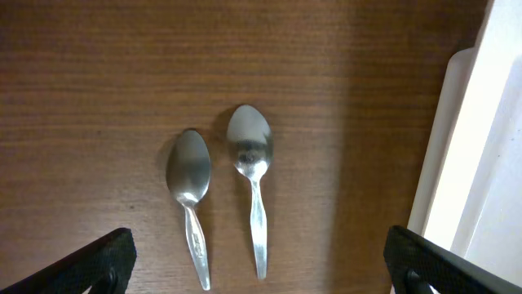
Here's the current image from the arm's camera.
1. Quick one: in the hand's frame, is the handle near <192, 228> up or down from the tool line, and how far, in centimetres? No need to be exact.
Down: 6 cm.
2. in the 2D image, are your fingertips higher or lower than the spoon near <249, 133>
Lower.
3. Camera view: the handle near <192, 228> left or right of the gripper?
Left.
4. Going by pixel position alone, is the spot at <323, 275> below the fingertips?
Yes.
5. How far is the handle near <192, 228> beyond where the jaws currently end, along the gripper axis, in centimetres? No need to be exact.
7 cm.
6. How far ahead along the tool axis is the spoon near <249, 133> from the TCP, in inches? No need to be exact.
3 in.
